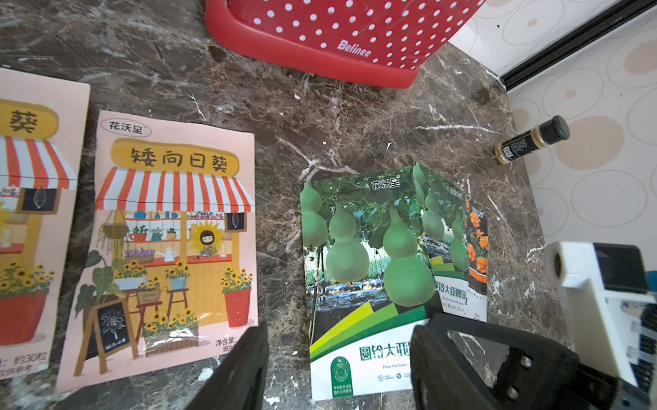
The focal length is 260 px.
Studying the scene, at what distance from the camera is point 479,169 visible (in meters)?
0.449

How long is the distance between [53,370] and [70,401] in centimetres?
2.0

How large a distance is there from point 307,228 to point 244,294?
0.250 ft

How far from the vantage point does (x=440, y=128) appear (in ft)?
1.371

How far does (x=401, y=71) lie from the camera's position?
33.3 centimetres

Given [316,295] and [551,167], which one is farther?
[551,167]

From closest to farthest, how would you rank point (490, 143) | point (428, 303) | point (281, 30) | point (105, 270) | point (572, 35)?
point (105, 270) < point (428, 303) < point (281, 30) < point (490, 143) < point (572, 35)

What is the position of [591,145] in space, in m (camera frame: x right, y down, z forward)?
(0.538, -0.114, 0.509)

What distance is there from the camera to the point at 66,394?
15.7 centimetres

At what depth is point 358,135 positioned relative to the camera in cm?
32.0

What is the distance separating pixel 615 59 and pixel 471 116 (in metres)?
0.317

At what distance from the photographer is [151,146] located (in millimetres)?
206

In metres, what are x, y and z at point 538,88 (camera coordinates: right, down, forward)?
(0.505, -0.262, 0.597)

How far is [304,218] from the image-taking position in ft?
0.833

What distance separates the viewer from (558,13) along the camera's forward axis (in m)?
0.499

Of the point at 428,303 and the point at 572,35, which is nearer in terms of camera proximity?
the point at 428,303

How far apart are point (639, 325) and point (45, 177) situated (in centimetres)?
38.8
